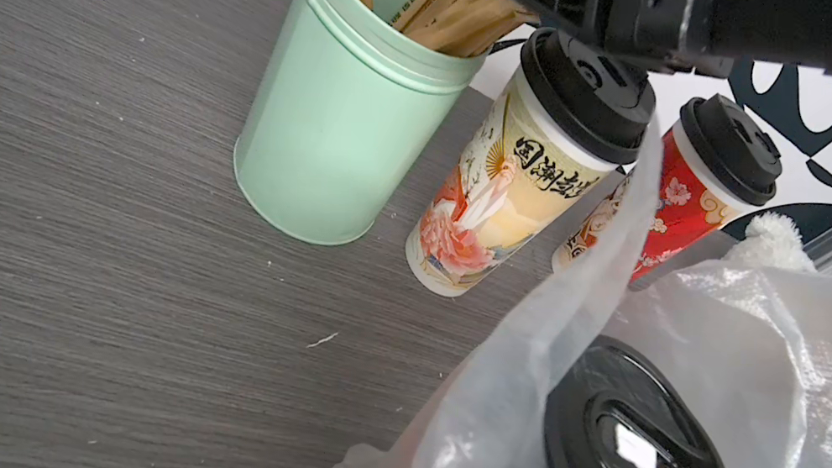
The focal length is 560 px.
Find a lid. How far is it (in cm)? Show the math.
Location: (736, 150)
Opposite edges: (693, 99), (773, 194)
Apparent size = √((773 − 693)² + (194 − 99)²) = 124 px
True size ≈ 8.3 cm
Depth = focal length × true size / apparent size = 560 × 8.3 / 124 = 37.5 cm
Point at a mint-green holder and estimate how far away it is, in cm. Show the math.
Location: (356, 91)
Opposite edges: (273, 52), (444, 117)
Apparent size = √((444 − 273)² + (117 − 52)²) = 183 px
True size ≈ 9.5 cm
Depth = focal length × true size / apparent size = 560 × 9.5 / 183 = 29.1 cm
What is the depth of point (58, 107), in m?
0.317
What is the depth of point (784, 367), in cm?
18.9
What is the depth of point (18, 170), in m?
0.288
